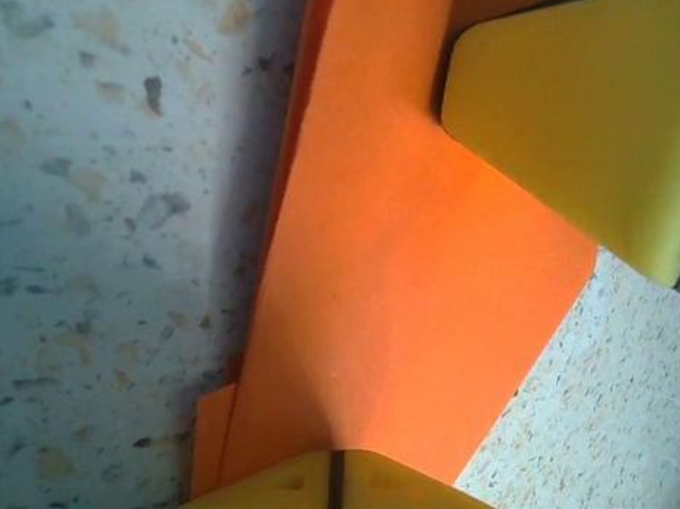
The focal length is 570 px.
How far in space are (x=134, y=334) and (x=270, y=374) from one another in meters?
0.02

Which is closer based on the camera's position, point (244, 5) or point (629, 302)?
point (244, 5)

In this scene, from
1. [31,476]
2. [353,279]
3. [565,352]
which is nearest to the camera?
[31,476]

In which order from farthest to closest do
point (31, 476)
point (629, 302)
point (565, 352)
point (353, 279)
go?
point (629, 302), point (565, 352), point (353, 279), point (31, 476)

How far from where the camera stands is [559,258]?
125 mm

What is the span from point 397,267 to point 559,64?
36mm

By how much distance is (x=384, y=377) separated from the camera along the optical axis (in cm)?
9.4

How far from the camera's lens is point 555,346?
14.3 cm

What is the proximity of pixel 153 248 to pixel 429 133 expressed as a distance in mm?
44

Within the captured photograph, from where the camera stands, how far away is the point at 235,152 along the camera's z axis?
0.216ft

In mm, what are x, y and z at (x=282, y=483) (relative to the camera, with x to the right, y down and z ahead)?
(-8, 31, 76)

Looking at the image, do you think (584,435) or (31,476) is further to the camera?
(584,435)

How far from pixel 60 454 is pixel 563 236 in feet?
0.34

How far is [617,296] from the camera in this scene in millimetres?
163

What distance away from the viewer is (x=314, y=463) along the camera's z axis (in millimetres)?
83

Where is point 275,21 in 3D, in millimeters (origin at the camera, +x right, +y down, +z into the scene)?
(-7, -26, 65)

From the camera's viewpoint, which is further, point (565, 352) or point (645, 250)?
point (565, 352)

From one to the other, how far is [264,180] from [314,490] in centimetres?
4.1

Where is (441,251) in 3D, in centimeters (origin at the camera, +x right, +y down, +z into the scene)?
(1.7, 0.0, 9.5)

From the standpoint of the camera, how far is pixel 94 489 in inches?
2.53

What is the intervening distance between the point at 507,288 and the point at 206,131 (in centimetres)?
7.3

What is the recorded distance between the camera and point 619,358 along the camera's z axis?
0.18 meters

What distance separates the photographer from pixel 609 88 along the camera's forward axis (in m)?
0.07
